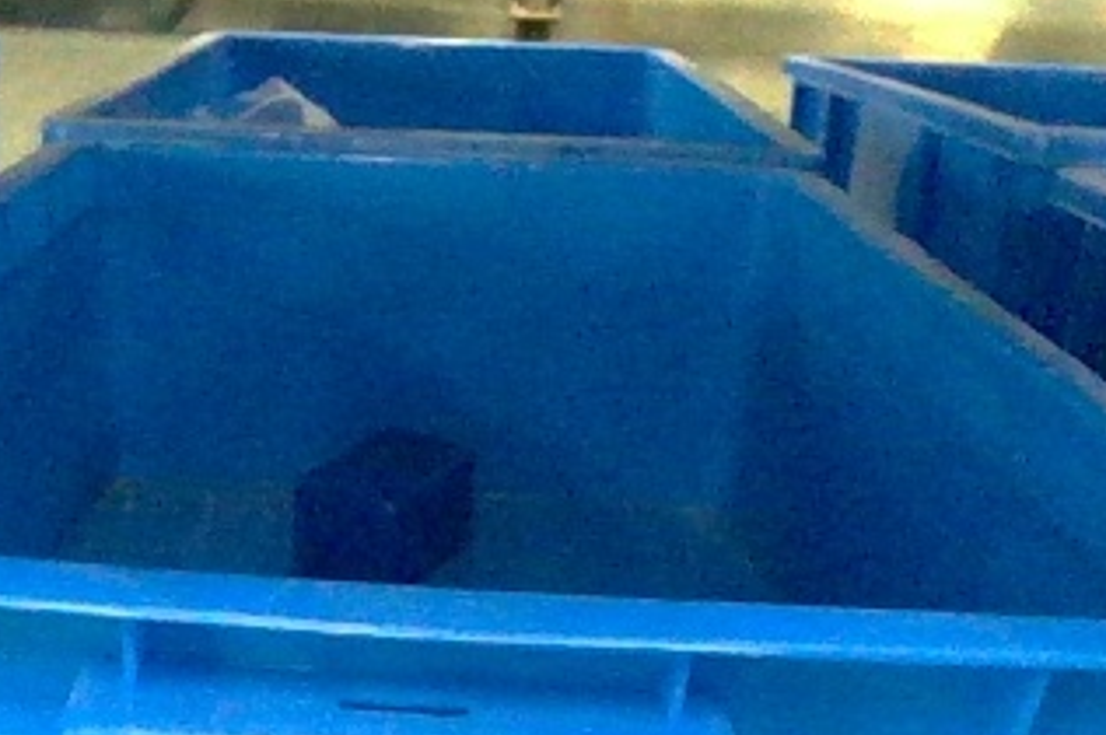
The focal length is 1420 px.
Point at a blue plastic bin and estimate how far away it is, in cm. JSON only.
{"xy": [397, 96], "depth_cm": 99.4}
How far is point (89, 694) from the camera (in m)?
0.214
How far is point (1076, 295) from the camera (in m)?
0.593
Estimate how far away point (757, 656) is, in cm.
20.2
